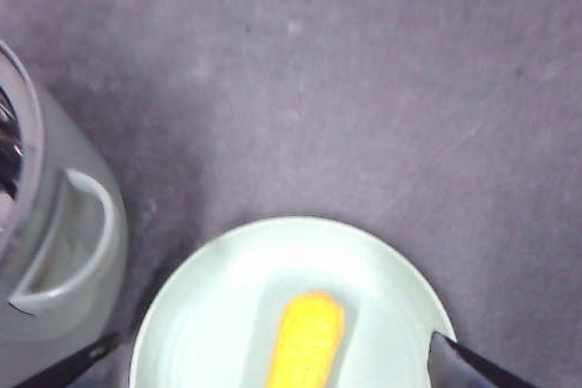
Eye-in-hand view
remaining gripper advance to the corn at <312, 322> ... 15.4 centimetres
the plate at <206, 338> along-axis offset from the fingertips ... 18.4 centimetres
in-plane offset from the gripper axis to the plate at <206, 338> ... left by 4.7 centimetres, down by 11.0 centimetres
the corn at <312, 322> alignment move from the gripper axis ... right by 2.1 centimetres, down by 8.1 centimetres
